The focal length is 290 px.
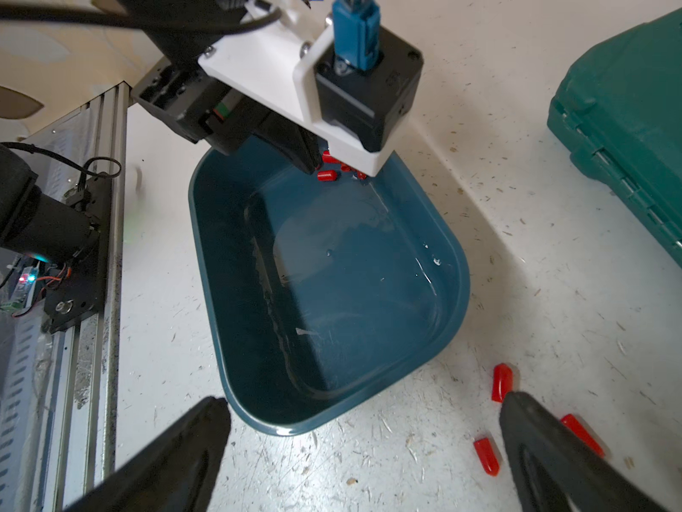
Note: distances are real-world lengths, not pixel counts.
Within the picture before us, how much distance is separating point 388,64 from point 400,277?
0.519 ft

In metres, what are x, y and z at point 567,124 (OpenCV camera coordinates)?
(0.180, -0.097, 0.214)

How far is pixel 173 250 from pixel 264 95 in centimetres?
26.0

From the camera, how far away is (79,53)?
475mm

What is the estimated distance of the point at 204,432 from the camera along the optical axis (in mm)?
85

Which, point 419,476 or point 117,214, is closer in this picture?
point 419,476

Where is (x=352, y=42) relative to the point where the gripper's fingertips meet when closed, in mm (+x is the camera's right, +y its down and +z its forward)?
(-2, -119, 4)

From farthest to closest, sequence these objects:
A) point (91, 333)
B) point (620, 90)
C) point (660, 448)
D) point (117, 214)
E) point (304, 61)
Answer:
point (117, 214), point (91, 333), point (620, 90), point (660, 448), point (304, 61)

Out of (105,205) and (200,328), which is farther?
(105,205)

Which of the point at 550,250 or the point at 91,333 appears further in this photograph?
the point at 91,333

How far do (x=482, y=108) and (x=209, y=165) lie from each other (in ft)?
0.88

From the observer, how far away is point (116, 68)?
504mm

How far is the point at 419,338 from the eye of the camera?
8.46 inches

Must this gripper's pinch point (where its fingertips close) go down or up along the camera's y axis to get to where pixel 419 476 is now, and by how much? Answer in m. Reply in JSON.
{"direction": "down", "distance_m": 0.084}

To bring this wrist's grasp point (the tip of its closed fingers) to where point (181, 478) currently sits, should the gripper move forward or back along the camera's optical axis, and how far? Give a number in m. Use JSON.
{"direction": "back", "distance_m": 0.018}

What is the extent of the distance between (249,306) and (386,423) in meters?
0.14

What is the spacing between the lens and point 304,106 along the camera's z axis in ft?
0.38

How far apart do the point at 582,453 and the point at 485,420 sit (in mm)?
141

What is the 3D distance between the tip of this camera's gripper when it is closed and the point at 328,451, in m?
0.14

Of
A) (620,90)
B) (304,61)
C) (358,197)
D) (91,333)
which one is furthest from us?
(91,333)

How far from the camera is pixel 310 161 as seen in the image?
0.661 ft

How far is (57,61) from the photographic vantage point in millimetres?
478

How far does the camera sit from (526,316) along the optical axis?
0.20 metres

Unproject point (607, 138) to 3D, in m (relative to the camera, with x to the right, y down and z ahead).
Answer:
(0.189, -0.078, 0.189)

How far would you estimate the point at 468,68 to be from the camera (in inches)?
11.66

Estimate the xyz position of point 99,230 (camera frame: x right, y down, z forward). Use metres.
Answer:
(-0.291, -0.030, 0.365)

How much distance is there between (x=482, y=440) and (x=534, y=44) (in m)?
0.35
